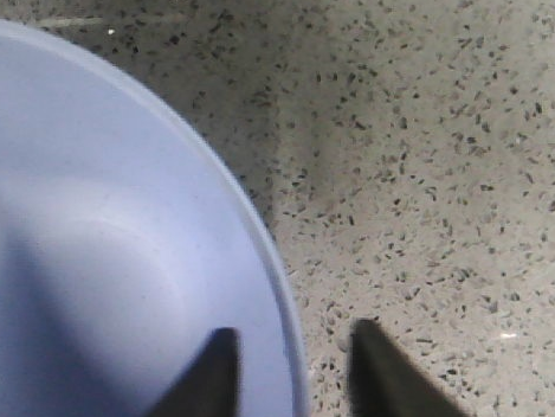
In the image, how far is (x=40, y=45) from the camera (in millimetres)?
106

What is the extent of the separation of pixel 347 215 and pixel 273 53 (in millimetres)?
54

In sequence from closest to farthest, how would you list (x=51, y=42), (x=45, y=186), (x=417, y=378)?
1. (x=417, y=378)
2. (x=51, y=42)
3. (x=45, y=186)

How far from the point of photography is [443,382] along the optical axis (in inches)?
6.83

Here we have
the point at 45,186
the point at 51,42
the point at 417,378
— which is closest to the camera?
the point at 417,378

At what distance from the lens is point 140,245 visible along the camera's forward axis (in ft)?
0.558

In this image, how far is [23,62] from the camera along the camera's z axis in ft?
0.362

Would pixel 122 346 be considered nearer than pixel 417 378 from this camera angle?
No

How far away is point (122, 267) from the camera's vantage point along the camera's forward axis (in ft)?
0.569

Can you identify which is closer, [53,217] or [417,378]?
[417,378]

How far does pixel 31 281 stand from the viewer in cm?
17.5

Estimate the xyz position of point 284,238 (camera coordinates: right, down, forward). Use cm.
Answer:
(0.2, 0.9, 17.8)

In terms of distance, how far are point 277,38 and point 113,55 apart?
0.052 meters

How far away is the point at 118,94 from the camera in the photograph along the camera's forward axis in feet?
0.351

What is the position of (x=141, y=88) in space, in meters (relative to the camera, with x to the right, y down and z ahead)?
(-0.024, -0.021, 0.104)

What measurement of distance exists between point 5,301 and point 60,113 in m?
0.079

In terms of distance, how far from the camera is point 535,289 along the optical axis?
0.170 metres

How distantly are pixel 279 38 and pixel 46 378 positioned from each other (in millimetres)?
123

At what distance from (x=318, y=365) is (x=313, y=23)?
0.104m

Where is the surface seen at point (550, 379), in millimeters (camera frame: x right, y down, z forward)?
(81, 50, 170)

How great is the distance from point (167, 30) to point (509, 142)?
0.109m

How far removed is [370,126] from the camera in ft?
0.572

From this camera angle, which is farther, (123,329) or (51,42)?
(123,329)
